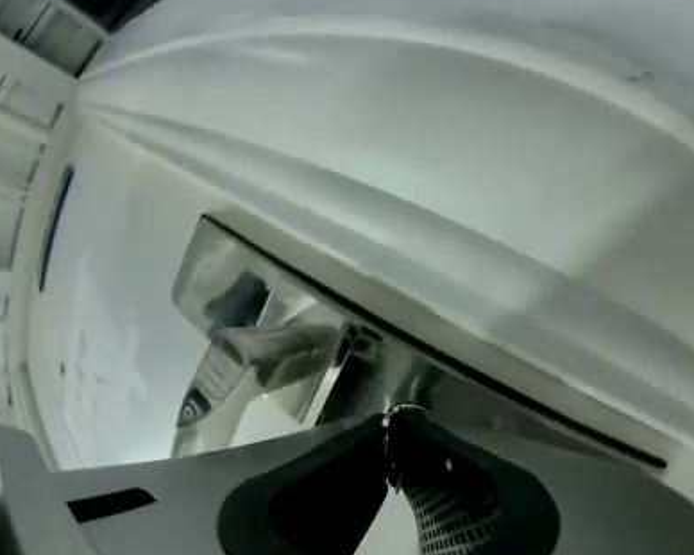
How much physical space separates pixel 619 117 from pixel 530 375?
10.9 cm

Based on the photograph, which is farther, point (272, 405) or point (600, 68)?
point (272, 405)

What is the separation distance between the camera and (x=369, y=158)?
0.351 feet

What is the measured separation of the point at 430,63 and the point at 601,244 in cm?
9.5

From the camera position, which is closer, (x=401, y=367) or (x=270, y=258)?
(x=401, y=367)

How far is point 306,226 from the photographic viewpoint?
4.92 inches

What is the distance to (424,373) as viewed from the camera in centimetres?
11.3

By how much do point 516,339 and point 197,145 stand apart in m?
0.217

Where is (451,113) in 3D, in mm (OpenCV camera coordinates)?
(38, -62, 88)

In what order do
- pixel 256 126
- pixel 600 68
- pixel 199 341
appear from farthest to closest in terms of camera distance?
pixel 199 341 > pixel 256 126 > pixel 600 68

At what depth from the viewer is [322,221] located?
0.396 ft

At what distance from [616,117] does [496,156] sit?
47 millimetres

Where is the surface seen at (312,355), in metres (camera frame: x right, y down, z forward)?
(-0.018, 0.040, 0.135)

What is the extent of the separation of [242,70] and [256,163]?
6.9cm

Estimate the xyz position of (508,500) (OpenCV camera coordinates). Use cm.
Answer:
(3.8, 5.6, 4.7)

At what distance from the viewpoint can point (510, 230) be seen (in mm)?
84

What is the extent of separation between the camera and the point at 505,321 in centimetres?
8.6

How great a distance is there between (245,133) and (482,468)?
0.186m

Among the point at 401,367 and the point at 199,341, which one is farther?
the point at 199,341

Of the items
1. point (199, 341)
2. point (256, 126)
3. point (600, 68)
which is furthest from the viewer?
point (199, 341)

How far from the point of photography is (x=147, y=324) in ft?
0.734

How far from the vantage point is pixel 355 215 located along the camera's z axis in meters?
0.113

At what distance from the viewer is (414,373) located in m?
0.115
